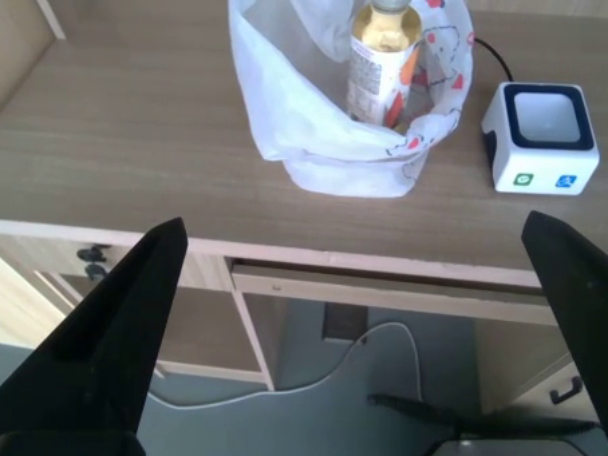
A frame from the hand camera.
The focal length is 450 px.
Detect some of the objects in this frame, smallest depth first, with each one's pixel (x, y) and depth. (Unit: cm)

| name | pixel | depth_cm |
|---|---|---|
| plastic bottle | [386, 34] | 42.1 |
| white plastic bag | [291, 58] | 55.2 |

